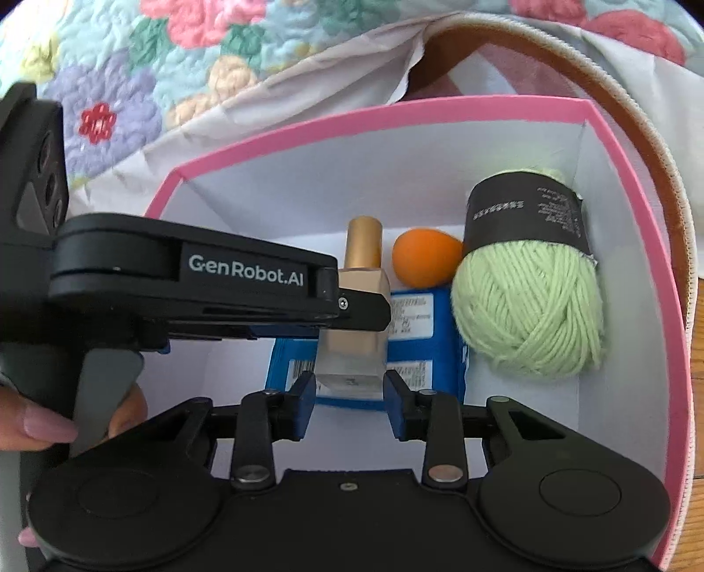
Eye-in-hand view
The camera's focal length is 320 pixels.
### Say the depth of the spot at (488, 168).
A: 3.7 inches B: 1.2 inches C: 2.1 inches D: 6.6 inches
D: 6.6 inches

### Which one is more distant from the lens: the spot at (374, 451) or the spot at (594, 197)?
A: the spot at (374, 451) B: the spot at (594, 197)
A: the spot at (374, 451)

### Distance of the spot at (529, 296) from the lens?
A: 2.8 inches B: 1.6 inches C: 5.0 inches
C: 5.0 inches

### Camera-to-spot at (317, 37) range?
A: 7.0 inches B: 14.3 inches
A: 7.0 inches

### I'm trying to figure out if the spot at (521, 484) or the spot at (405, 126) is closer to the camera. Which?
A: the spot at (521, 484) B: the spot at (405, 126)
A: the spot at (521, 484)

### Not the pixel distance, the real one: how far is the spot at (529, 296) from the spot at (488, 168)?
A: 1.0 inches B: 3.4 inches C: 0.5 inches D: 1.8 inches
B: 3.4 inches

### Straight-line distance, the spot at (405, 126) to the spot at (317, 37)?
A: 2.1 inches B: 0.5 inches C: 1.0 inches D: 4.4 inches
D: 4.4 inches

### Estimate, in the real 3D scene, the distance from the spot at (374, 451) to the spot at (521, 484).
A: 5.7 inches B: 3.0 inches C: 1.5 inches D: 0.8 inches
A: 5.7 inches

